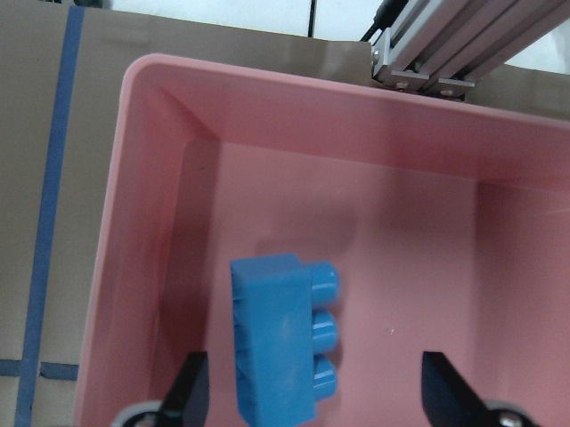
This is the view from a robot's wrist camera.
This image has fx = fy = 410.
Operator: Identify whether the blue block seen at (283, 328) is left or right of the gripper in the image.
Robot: Left
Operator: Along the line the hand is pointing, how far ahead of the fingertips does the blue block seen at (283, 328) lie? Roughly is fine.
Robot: 7 centimeters
